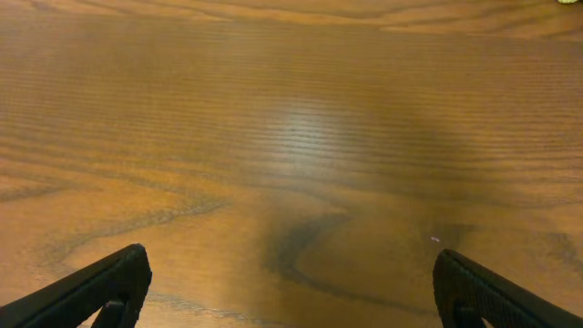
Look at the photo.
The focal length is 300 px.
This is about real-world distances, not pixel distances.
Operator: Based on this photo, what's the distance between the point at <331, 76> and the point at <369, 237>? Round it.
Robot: 13 cm.
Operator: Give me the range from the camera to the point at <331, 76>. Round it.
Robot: 24 cm.
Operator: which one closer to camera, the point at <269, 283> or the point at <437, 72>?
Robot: The point at <269, 283>.
